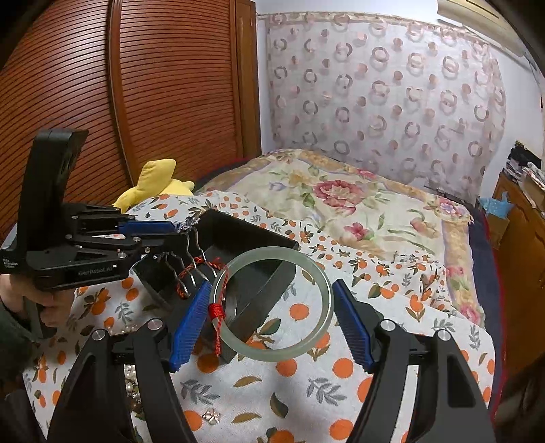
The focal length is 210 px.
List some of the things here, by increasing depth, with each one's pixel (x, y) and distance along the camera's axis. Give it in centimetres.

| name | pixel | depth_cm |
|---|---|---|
| red braided cord | [216, 310] | 10.2 |
| black box | [257, 287] | 23.5 |
| yellow plush toy | [155, 179] | 54.3 |
| floral bedspread | [361, 210] | 85.9 |

